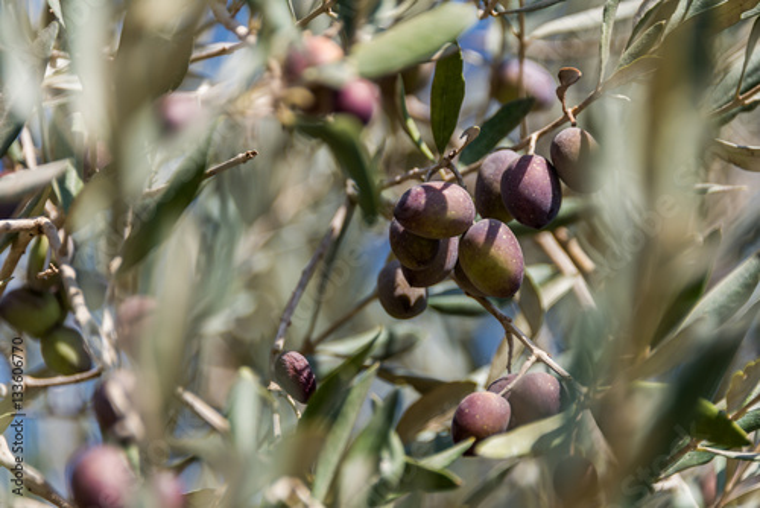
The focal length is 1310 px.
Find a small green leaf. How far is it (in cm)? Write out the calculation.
Position in the image: (164, 209)
Opposite edges: (120, 271), (210, 136)
Size in the image = √((210 − 120)² + (271 − 136)²) = 162 px
Real size ≈ 4.0 cm
Depth = focal length × real size / size in the image = 1310 × 4.0 / 162 = 32.3 cm
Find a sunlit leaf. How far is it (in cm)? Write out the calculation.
Position in the image: (446, 98)
Opposite edges: (440, 152), (458, 47)
Size in the image = √((458 − 440)² + (152 − 47)²) = 107 px
Real size ≈ 3.2 cm
Depth = focal length × real size / size in the image = 1310 × 3.2 / 107 = 39.2 cm
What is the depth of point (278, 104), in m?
0.330
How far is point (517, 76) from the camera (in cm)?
52.0
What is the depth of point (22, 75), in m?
0.356
